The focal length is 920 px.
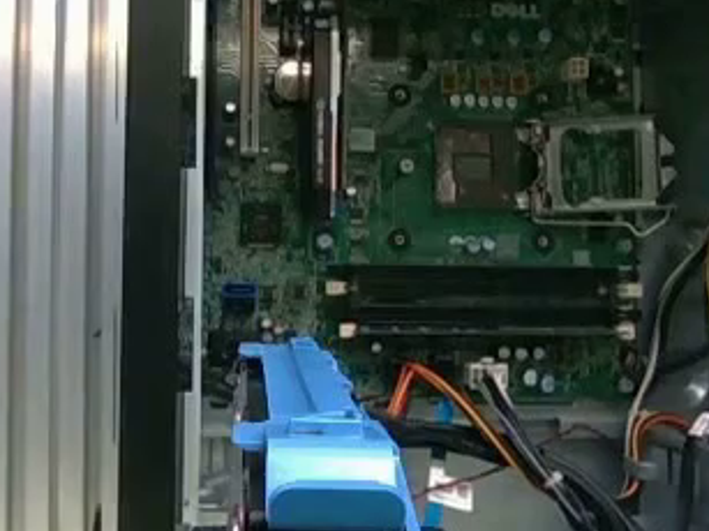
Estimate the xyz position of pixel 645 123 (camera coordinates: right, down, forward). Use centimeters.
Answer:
(14.5, -7.2, 47.4)

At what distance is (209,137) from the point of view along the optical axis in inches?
17.95

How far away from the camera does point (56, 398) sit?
46.7 cm

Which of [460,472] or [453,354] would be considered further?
[453,354]

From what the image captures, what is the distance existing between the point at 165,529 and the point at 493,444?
17.4 centimetres

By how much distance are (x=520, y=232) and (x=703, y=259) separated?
93mm

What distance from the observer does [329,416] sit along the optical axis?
0.147m

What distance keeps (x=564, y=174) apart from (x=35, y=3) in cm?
29.2

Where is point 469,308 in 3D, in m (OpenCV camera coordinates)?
(0.057, 0.021, 0.471)

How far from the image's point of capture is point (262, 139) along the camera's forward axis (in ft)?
1.518

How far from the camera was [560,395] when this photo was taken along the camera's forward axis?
0.487 meters

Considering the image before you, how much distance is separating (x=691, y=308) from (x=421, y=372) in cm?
15.7

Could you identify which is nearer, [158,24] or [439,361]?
[158,24]

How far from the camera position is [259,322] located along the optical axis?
0.457 meters

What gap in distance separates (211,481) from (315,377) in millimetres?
195

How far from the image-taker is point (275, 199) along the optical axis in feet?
1.523

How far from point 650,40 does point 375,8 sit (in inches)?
5.76

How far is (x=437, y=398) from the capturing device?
441 mm

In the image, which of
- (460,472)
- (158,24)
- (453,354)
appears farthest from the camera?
(453,354)

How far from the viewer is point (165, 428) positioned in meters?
0.303

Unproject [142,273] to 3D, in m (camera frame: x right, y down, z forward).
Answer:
(-0.071, 0.003, 0.302)

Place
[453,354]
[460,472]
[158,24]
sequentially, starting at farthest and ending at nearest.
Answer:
1. [453,354]
2. [460,472]
3. [158,24]

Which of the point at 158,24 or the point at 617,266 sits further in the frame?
the point at 617,266
